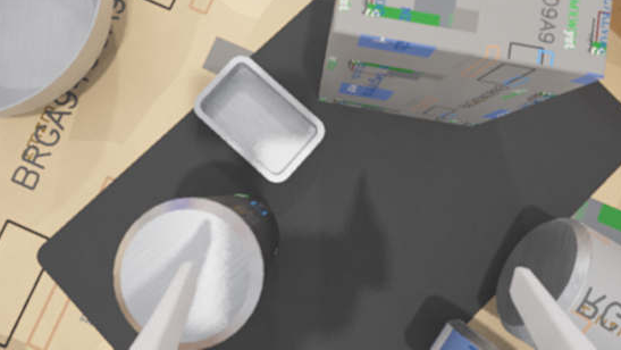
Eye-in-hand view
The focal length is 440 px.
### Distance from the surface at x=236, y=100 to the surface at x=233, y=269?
0.16 m

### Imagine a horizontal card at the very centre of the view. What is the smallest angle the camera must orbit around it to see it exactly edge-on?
88°

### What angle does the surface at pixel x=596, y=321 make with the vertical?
76°

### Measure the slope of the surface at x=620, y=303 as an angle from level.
7°

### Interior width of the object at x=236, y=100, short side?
0.04 m

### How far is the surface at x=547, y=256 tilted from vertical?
0°

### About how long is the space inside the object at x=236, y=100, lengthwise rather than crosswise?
0.07 m

